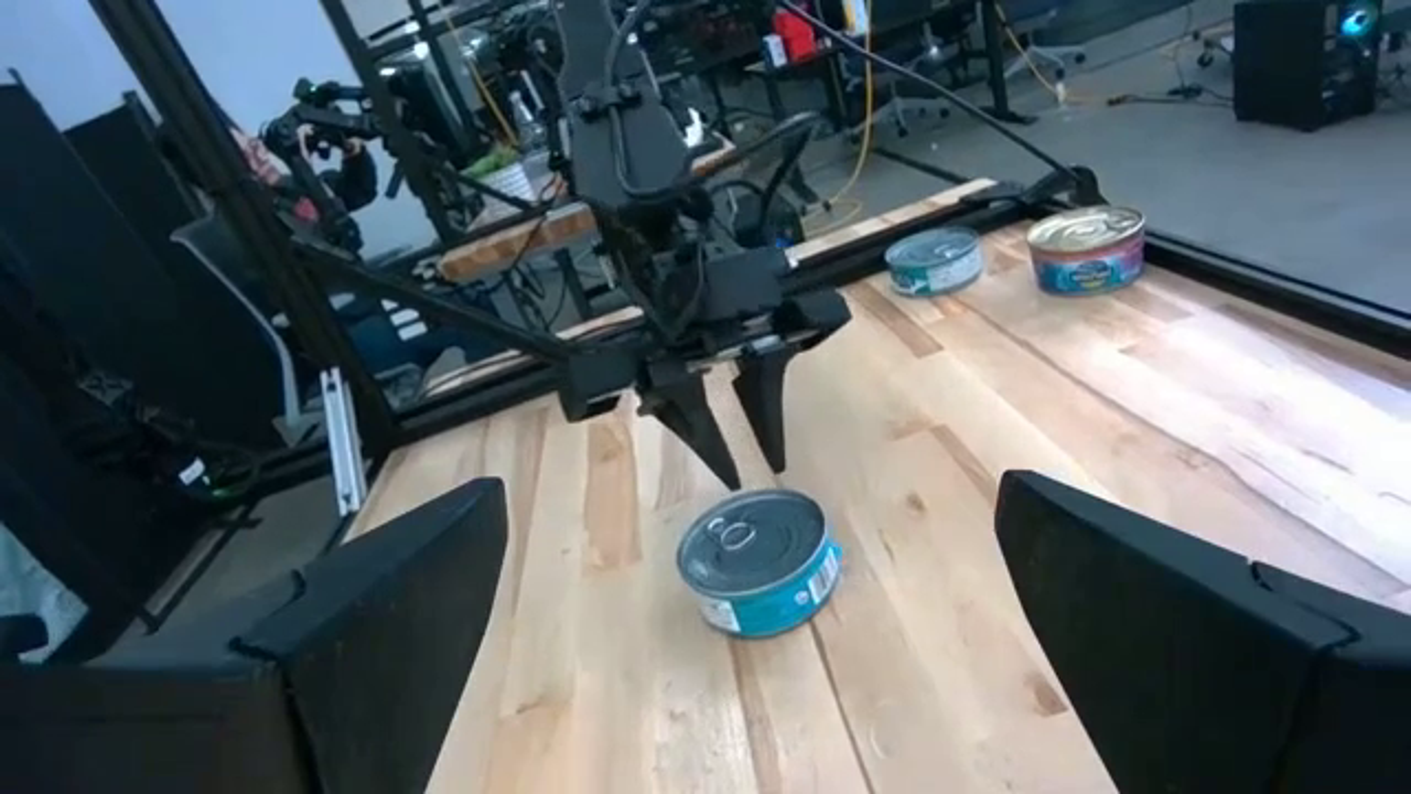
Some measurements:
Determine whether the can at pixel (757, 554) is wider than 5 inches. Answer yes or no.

No.

